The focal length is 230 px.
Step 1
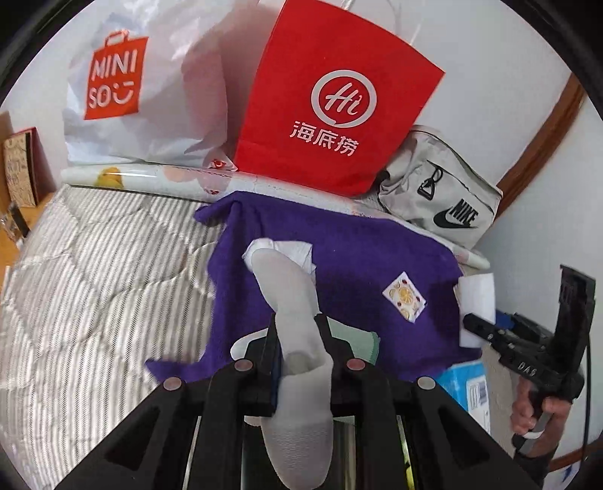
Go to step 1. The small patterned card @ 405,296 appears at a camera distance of 293 mm.
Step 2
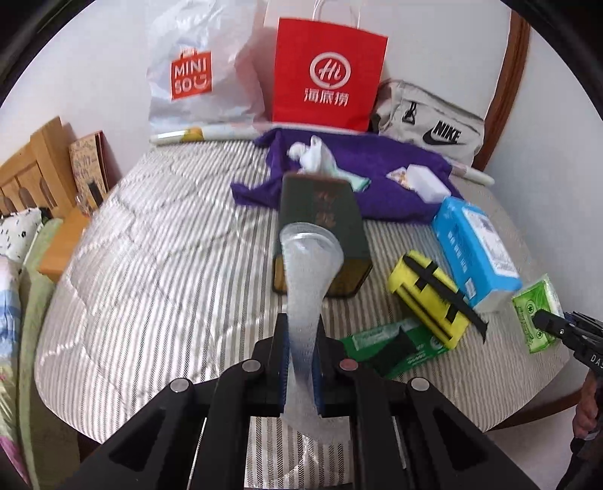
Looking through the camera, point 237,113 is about 382 mm away.
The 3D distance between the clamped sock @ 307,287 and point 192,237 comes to 185 mm.
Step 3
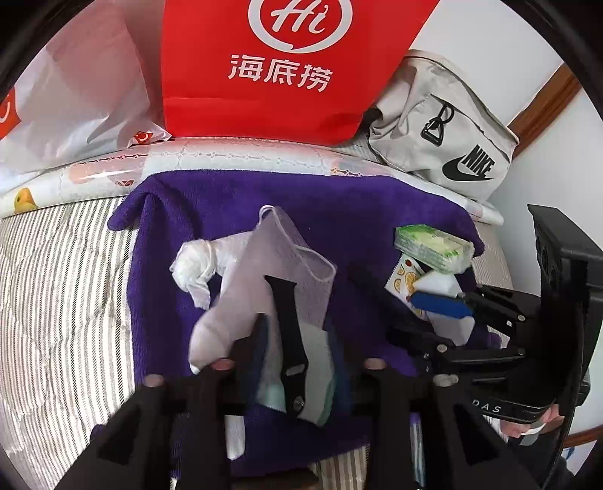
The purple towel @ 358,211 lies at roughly 214 mm from the camera.
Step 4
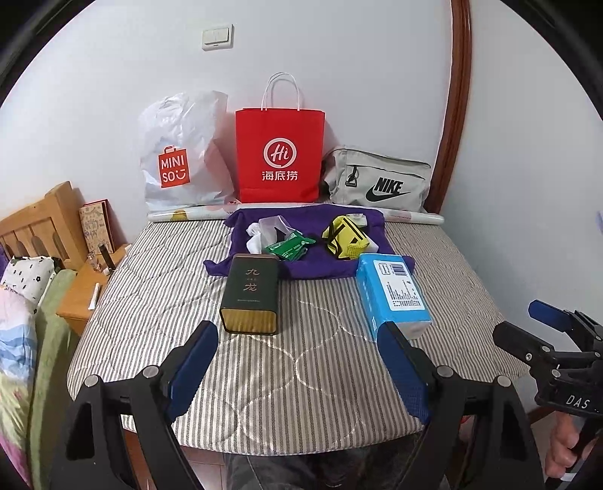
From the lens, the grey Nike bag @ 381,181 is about 602 mm away.
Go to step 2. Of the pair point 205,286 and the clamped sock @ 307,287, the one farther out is point 205,286.
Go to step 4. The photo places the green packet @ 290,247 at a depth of 459 mm.
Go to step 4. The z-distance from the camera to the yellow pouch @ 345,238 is 472 mm.
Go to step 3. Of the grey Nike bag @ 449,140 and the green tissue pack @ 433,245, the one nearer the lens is the green tissue pack.
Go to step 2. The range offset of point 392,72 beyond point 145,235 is 181 mm.
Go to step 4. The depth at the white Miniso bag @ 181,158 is 472 mm.
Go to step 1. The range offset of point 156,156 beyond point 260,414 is 153 mm.
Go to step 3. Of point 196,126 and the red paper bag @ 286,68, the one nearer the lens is the red paper bag @ 286,68.
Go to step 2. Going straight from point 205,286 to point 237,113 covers 363 mm.
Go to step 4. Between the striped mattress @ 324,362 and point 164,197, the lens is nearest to the striped mattress @ 324,362.
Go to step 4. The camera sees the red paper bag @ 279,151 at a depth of 554 mm.
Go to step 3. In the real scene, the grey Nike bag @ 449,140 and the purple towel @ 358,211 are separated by 183 mm, point to point.
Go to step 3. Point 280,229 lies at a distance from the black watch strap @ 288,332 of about 72 mm.
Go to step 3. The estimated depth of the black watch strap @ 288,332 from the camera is 142 mm.
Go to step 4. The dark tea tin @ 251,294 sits 318 mm from the camera.
